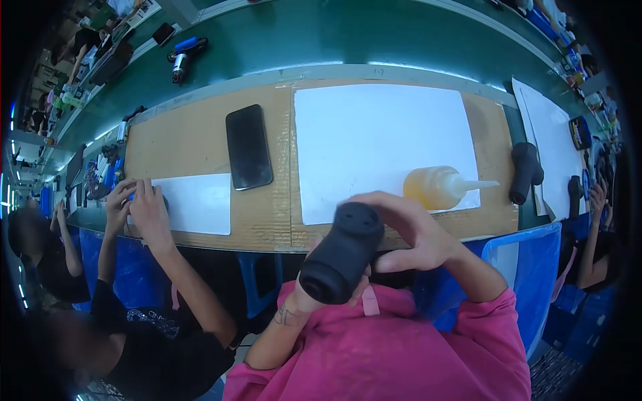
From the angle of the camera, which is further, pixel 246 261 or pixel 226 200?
pixel 246 261

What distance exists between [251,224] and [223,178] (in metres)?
0.095

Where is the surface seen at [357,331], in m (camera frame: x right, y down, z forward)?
(0.076, 0.242, 0.317)

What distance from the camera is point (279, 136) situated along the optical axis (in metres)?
0.327

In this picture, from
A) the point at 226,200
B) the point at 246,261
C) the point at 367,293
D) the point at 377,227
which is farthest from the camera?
the point at 246,261

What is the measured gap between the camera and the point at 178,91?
15.07 inches

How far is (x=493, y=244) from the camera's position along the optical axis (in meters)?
0.286

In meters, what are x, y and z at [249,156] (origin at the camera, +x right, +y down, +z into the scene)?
(-0.109, -0.071, 0.323)

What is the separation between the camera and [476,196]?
0.292m

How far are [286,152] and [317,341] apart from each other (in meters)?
0.331

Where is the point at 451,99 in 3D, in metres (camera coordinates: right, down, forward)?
(0.262, -0.194, 0.296)

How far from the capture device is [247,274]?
0.609 metres

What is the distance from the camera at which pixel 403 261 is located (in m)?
0.175

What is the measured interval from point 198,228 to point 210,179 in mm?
95

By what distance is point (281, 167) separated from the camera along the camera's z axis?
0.327m

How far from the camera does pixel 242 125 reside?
32.5cm

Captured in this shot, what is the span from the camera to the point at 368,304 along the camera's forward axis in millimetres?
361

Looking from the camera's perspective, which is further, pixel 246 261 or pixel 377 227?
pixel 246 261

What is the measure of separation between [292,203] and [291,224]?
0.111 ft

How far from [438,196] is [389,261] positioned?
11.8 centimetres

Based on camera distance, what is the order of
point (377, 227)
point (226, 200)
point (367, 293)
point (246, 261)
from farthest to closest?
point (246, 261)
point (367, 293)
point (226, 200)
point (377, 227)

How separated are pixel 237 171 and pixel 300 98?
16.5cm
